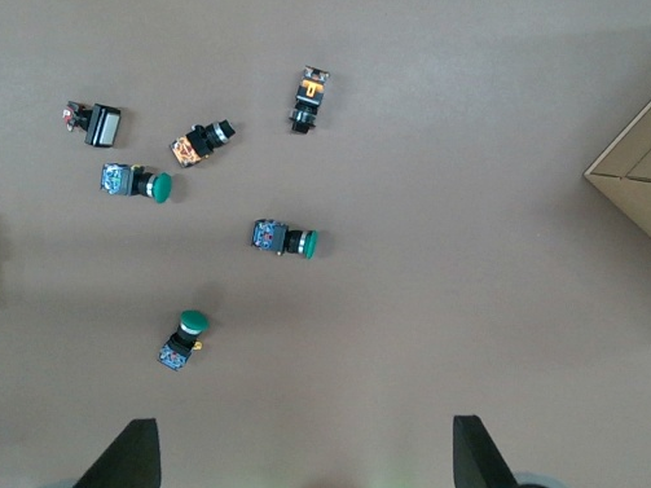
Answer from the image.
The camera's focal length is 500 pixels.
The distance between the lens and the point at column 174, row 102 is 0.631 m.
The distance from the camera to the point at column 298, row 158 is 0.638 m.
In camera coordinates, the point at column 254, row 452 has a depth of 0.725 m.
Going straight from the point at column 298, row 158 to the point at column 60, row 170 covers 0.310 m.
The range from the camera to the point at column 422, row 289 is 0.665 m.
Along the camera's viewing axis, the point at column 298, row 462 is 0.725 m out.
Relative to the camera, the point at column 119, row 304 sits at a depth of 0.689 m.
